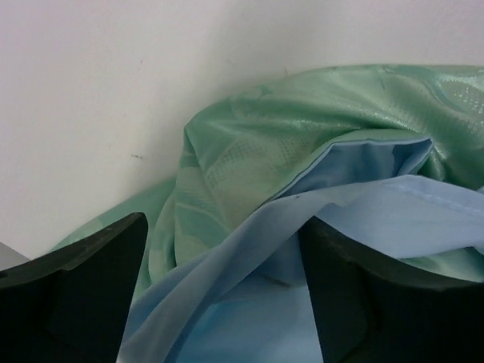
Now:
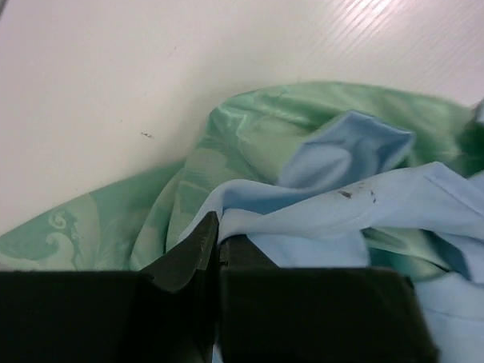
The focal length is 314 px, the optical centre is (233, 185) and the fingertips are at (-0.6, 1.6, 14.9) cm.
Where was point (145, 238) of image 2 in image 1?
[157, 262]
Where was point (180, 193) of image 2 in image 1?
[177, 215]
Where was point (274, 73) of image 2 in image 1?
[256, 69]
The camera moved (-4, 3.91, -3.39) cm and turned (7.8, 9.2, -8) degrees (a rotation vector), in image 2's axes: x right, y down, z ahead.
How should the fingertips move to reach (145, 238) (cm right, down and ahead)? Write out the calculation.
Same point in image 1: (157, 262)
Lens distortion: small
With the camera's turn undone = (157, 262) rotated by (-7.8, -9.2, 8) degrees = (82, 299)
Parallax in x = 82 - 145 = -63 px
Pixels from centre = 82 - 233 = -151 px
Depth = (focal length * move right - pixels from centre * move ahead) / parallax = (314 * (-4) - (-151) * (-3.39)) / (-63) = (-1256 - 511.89) / (-63) = -1767.89 / (-63) = 28.1 cm
Right of the camera = (x - centre x) * depth / focal length = (145 - 233) * 28.1 / 314 = -7.9 cm
Down from the camera = (y - centre y) * depth / focal length = (238 - 185) * 28.1 / 314 = 4.7 cm
Offset = (right, down, depth) - fingertips = (-7.9, 4.7, 28.1) - (-0.6, 1.6, 14.9) = (-7.3, 3.1, 13.2) cm
If I closed now, would that point be between the fingertips? no
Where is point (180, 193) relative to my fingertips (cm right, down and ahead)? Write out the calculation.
Same point in image 1: (177, 215)
Lens distortion: small
With the camera's turn undone = (177, 215) rotated by (-7.8, -9.2, 8) degrees = (114, 249)
Parallax in x = 114 - 180 = -66 px
Pixels from centre = 114 - 233 = -119 px
Depth = (focal length * move right - pixels from centre * move ahead) / parallax = (314 * (-4) - (-119) * (-3.39)) / (-66) = (-1256 - 403.41) / (-66) = -1659.41 / (-66) = 25.1 cm
Right of the camera = (x - centre x) * depth / focal length = (180 - 233) * 25.1 / 314 = -4.2 cm
Down from the camera = (y - centre y) * depth / focal length = (193 - 185) * 25.1 / 314 = 0.6 cm
Offset = (right, down, depth) - fingertips = (-4.2, 0.6, 25.1) - (-0.6, 1.6, 14.9) = (-3.6, -1.0, 10.2) cm
If I closed now, would that point be between the fingertips? no
